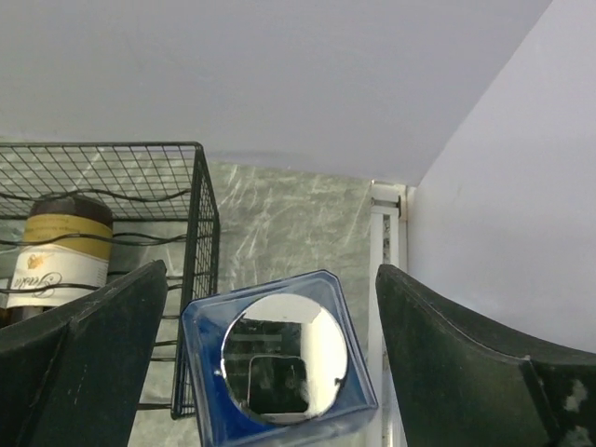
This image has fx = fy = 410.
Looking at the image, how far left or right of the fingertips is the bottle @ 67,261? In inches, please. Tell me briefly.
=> From here, 7 inches left.
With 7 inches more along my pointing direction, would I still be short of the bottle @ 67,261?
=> no
